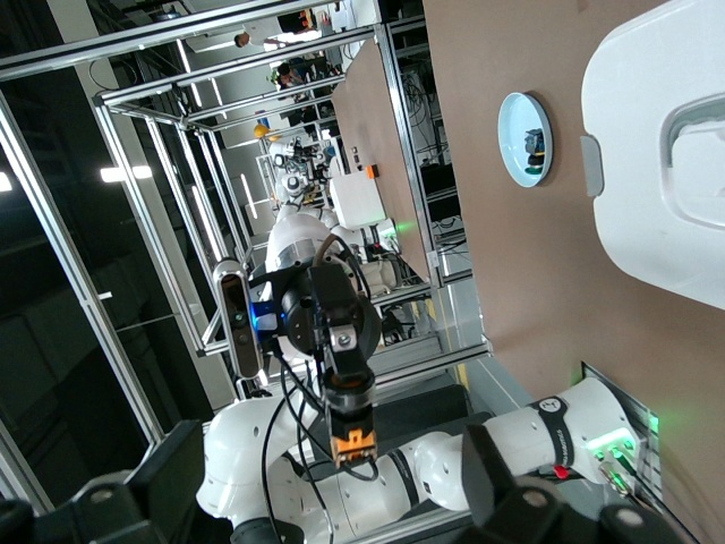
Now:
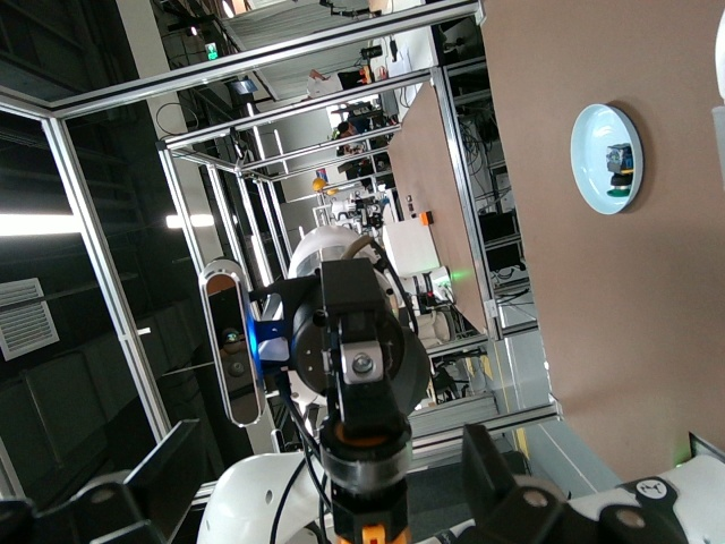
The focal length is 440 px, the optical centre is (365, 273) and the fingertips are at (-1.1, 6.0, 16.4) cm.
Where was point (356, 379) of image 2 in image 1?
[340, 348]
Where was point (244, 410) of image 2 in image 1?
[248, 368]
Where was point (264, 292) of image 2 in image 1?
[259, 281]
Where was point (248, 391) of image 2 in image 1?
[251, 354]
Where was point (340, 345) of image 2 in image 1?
[328, 327]
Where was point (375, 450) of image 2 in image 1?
[355, 389]
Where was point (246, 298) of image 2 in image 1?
[248, 288]
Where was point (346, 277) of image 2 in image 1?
[329, 281]
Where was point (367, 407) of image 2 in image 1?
[349, 365]
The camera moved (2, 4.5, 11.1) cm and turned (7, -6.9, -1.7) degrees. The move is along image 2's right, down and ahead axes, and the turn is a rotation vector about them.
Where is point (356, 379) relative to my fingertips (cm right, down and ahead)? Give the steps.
Match in image 1: (340, 348)
Lens distortion: small
Corrected for the turn = (340, 348) rotated by (-7, 6.9, 1.7) degrees = (390, 405)
Parallax in x = 390 − 356 = 34 px
Pixels from centre = 390 − 365 = 25 px
Depth = (focal length × move right − pixels from centre × move ahead) ÷ parallax = (440 × 2 − 25 × 11.1) ÷ 34 = (880 − 277.5) ÷ 34 = 602.5 ÷ 34 = 17.7 cm
Right of the camera = (x − centre x) × depth ÷ focal length = (356 − 365) × 17.7 ÷ 440 = -0.4 cm
Down from the camera = (y − centre y) × depth ÷ focal length = (379 − 273) × 17.7 ÷ 440 = 4.3 cm
From the fingertips = (right, down, depth) − fingertips = (-0.4, 4.3, 17.7) − (-1.1, 6.0, 16.4) = (0.7, -1.7, 1.3) cm
Would the fingertips close on that exact spot? no
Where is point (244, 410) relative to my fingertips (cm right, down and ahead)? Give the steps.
Match in image 1: (248, 368)
Lens distortion: small
Corrected for the turn = (248, 368) rotated by (-7, 6.9, 1.7) degrees = (297, 420)
Parallax in x = 297 − 244 = 53 px
Pixels from centre = 297 − 365 = -68 px
Depth = (focal length × move right − pixels from centre × move ahead) ÷ parallax = (440 × 2 − (-68) × 11.1) ÷ 53 = (880 − (-754.8)) ÷ 53 = 1634.8 ÷ 53 = 30.8 cm
Right of the camera = (x − centre x) × depth ÷ focal length = (244 − 365) × 30.8 ÷ 440 = -8.5 cm
Down from the camera = (y − centre y) × depth ÷ focal length = (410 − 273) × 30.8 ÷ 440 = 9.6 cm
From the fingertips = (right, down, depth) − fingertips = (-8.5, 9.6, 30.8) − (-1.1, 6.0, 16.4) = (-7.4, 3.6, 14.4) cm
Would the fingertips close on that exact spot? no
